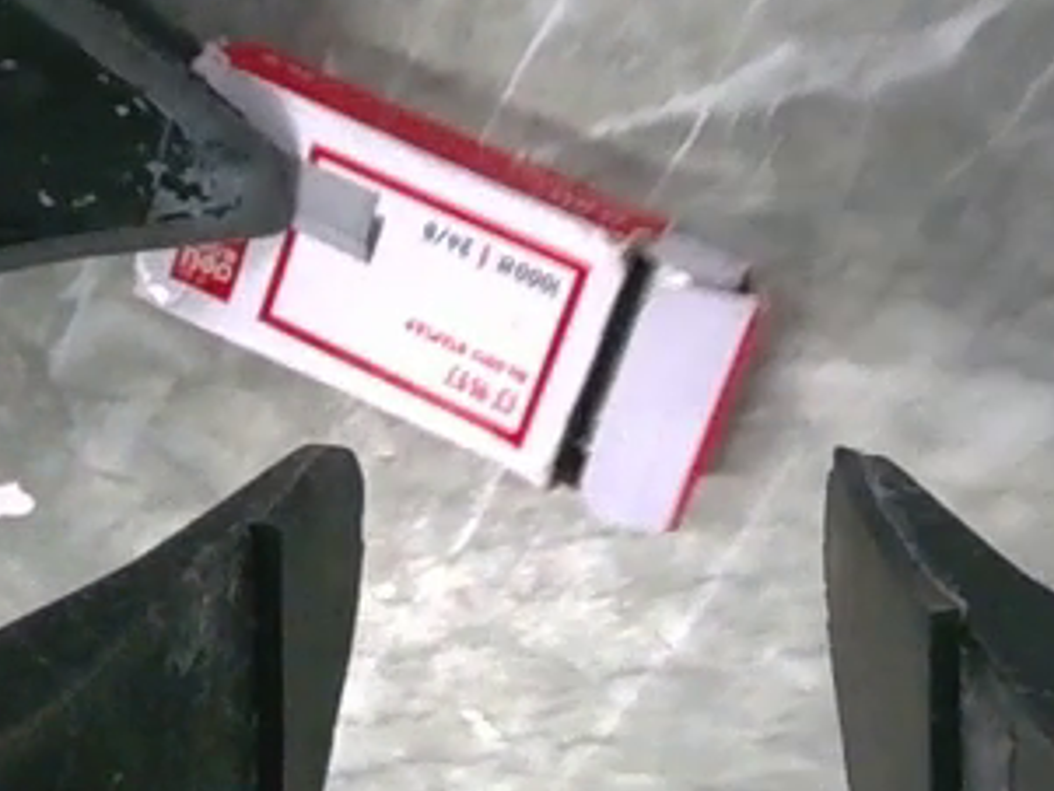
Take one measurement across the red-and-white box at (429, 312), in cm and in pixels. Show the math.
Actual span ≈ 3.8 cm
Edge pixels: (385, 406), (504, 156)
Span in pixels = √((504 − 385)² + (406 − 156)²) = 277 px
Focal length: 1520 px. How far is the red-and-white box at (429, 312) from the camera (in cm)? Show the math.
Depth = focal length × actual span ÷ span in pixels = 1520 × 3.8 ÷ 277 = 20.9 cm
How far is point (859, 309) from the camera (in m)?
0.206
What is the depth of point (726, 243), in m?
0.210
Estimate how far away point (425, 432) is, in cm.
22.6
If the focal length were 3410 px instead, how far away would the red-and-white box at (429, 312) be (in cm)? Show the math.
Depth = focal length × actual span ÷ span in pixels = 3410 × 3.8 ÷ 277 = 46.8 cm
